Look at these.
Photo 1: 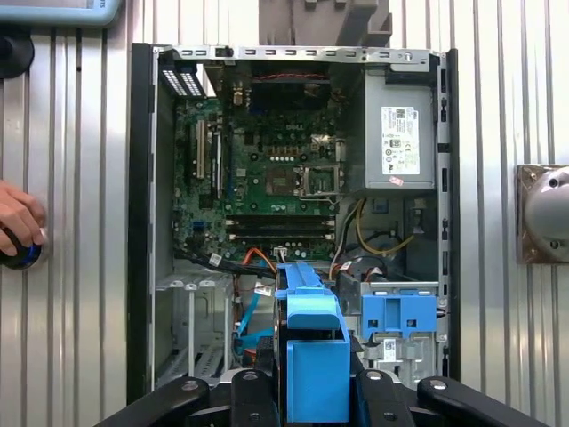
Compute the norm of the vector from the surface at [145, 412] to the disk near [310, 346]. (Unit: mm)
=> 53 millimetres
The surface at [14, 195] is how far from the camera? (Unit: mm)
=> 509 millimetres
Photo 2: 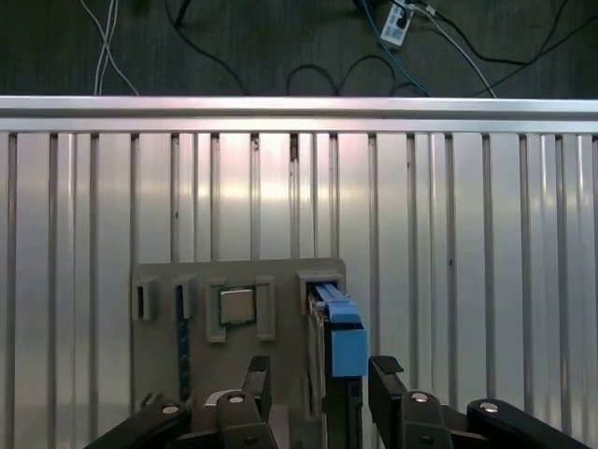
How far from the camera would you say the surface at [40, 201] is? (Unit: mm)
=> 363 millimetres
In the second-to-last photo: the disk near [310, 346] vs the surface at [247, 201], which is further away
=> The surface at [247, 201]
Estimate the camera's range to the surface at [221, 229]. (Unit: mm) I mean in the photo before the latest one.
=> 529 millimetres
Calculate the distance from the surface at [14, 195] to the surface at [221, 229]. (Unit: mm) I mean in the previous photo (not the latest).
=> 305 millimetres
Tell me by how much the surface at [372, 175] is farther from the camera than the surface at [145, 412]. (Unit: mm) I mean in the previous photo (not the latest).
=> 304 millimetres
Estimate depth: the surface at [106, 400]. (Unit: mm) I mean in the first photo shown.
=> 539 millimetres
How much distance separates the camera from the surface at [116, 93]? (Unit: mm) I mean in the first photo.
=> 551 millimetres
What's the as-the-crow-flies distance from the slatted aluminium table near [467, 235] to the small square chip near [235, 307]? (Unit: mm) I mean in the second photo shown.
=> 244 millimetres
